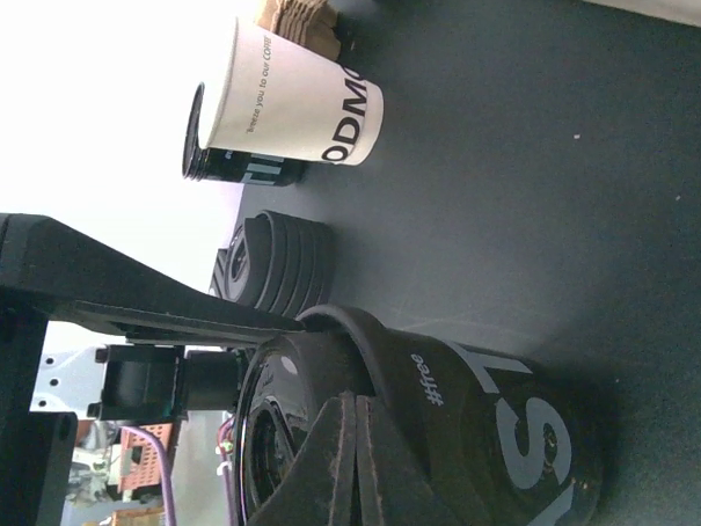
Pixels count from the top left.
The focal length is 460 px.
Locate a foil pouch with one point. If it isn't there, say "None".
None

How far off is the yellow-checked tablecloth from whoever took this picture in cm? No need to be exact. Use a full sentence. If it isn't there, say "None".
None

